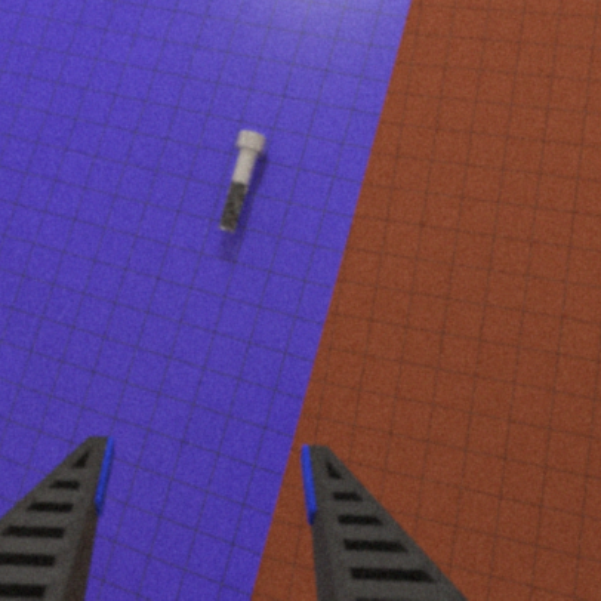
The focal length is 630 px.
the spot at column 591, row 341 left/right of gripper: Right.
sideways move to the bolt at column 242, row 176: Right 9 mm.
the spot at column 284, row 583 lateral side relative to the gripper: Right.
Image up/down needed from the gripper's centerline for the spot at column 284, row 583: Down.
